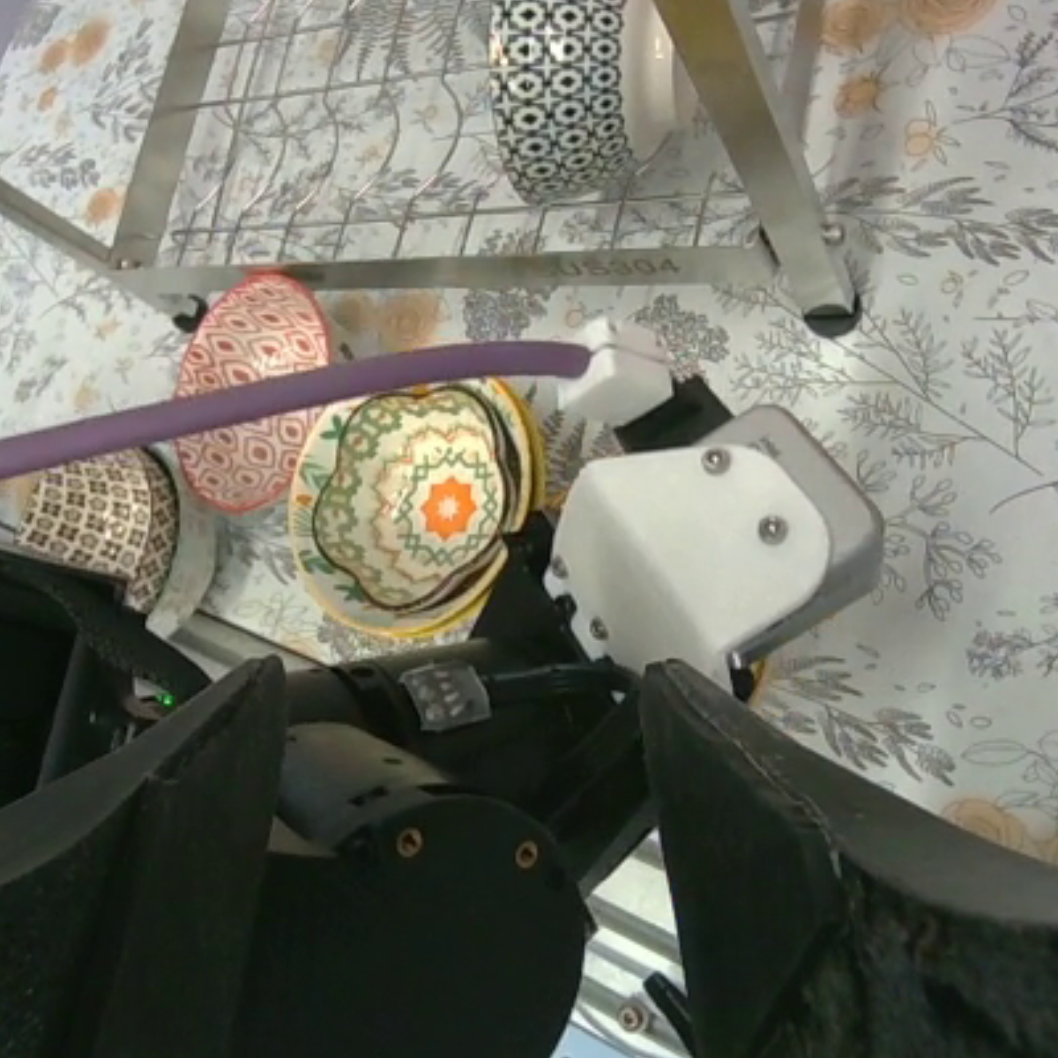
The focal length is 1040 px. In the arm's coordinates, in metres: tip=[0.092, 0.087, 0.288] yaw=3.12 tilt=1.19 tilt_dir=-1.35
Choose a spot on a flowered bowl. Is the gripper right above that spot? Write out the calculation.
Flowered bowl: at (263, 329)
Spot straight below the gripper: (849, 725)
Offset right in the picture: about -0.250 m
Offset up in the picture: about 0.196 m
Picture right, in the arm's axes = (cos(yaw), sin(yaw)) = (cos(3.12), sin(3.12)) = (-1.000, 0.022)
Picture up, in the arm's axes = (-sin(yaw), cos(yaw)) = (-0.022, -1.000)
Move = offset right * picture right + offset up * picture up = -0.250 * (-1.000, 0.022) + 0.196 * (-0.022, -1.000) = (0.246, -0.202) m
Goal = tip + move = (0.092, 0.087) + (0.246, -0.202) = (0.338, -0.115) m
Length of the move = sqrt(0.246^2 + (-0.202)^2) = 0.318 m
Lined up (within 0.02 m)? 0.318 >= 0.02, so no
